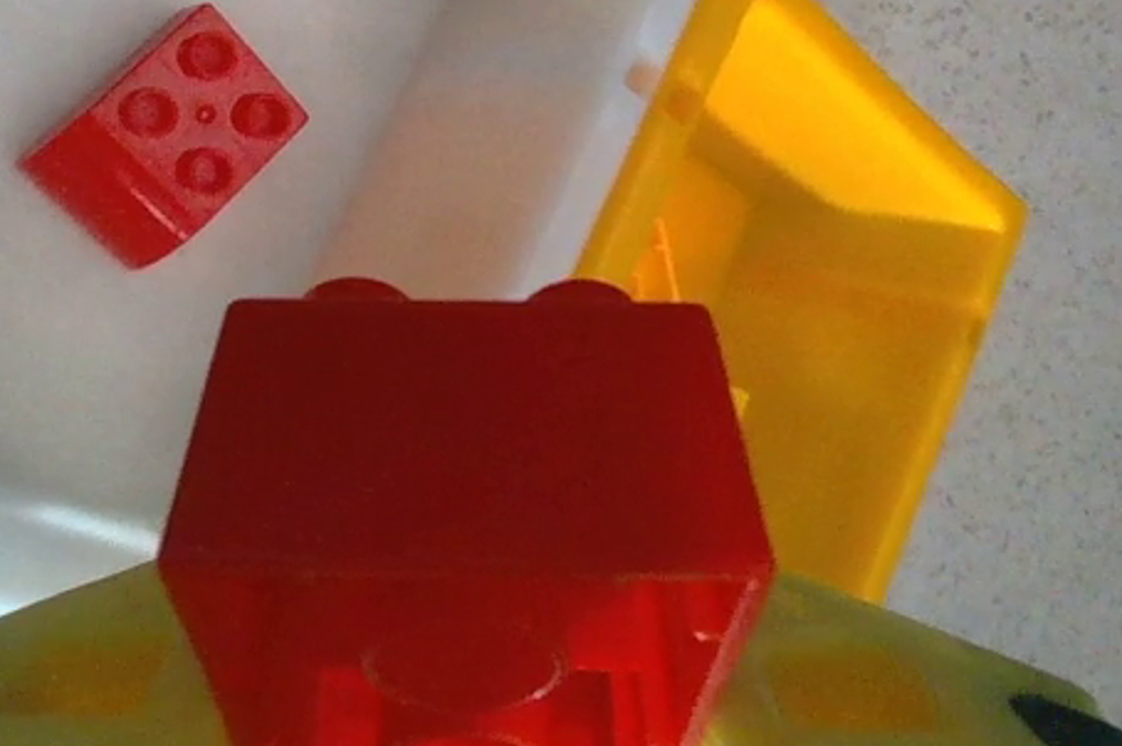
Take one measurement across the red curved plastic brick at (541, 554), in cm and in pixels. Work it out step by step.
True size ≈ 3.5 cm
Edge pixels: (161, 554), (769, 554)
Apparent size = 769 − 161 = 608 px
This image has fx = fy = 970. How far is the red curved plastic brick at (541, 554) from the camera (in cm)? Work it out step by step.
Depth = focal length × true size ÷ apparent size = 970 × 3.5 ÷ 608 = 5.6 cm
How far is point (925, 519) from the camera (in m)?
0.360
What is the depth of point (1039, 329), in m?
0.381
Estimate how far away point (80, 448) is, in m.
0.203
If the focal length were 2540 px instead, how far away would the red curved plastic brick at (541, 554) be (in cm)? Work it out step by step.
Depth = focal length × true size ÷ apparent size = 2540 × 3.5 ÷ 608 = 14.6 cm
